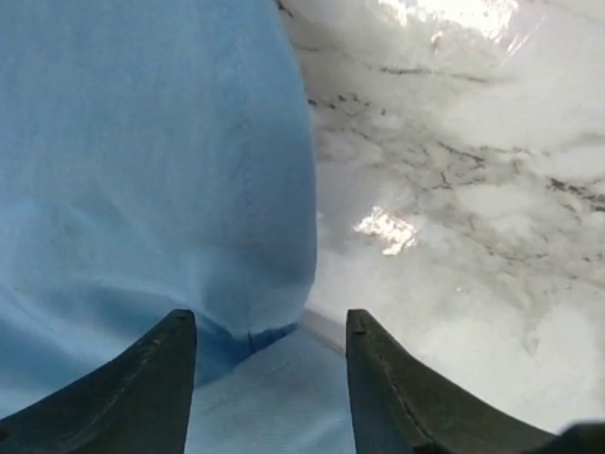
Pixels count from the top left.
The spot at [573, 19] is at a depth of 13.9 cm.
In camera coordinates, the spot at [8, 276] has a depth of 15.7 cm.
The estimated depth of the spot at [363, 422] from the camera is 11.4 cm.
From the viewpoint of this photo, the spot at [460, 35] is 14.0 cm away.
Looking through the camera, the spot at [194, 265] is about 15.5 cm away.
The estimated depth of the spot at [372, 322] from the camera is 13.1 cm.
